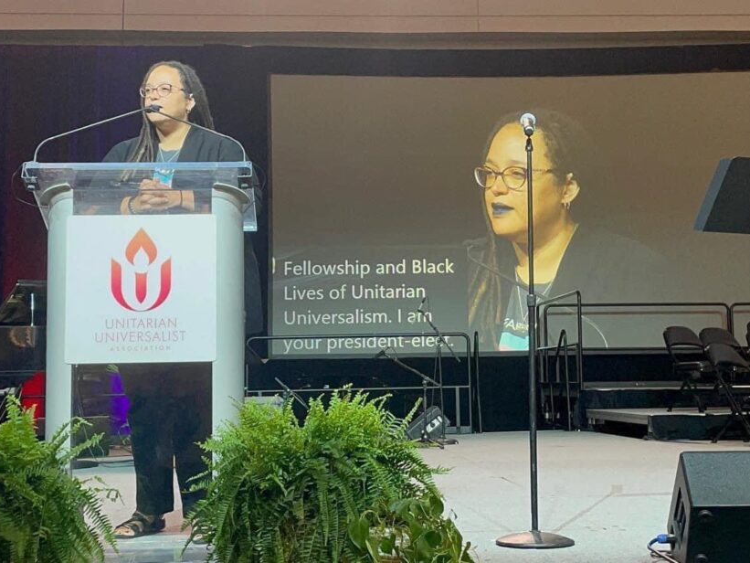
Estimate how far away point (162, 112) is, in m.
2.568
